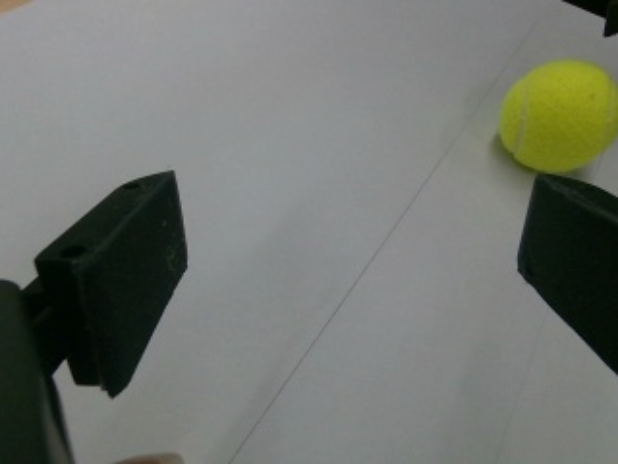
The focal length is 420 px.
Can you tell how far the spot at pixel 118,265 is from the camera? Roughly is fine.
75 millimetres.

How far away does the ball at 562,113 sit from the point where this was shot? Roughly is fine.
225 millimetres.

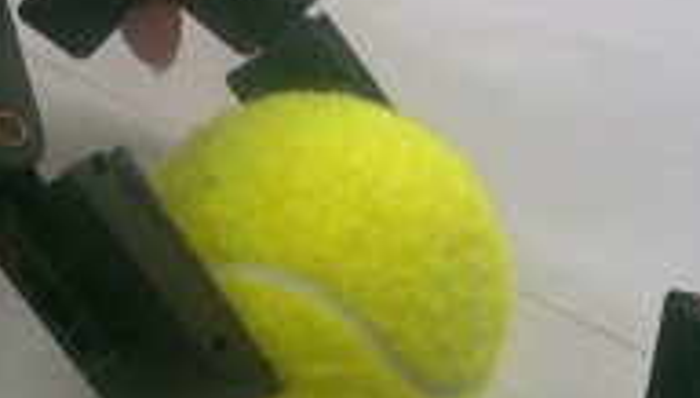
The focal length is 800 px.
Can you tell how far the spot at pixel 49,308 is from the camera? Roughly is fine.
99 millimetres.

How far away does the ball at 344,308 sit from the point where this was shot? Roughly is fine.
113 millimetres.

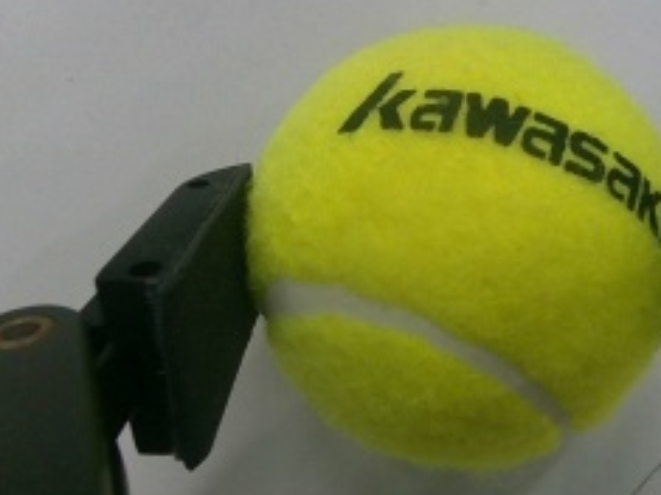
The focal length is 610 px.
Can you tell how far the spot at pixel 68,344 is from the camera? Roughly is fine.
76 millimetres.

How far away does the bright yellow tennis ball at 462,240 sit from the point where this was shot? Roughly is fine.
74 millimetres.

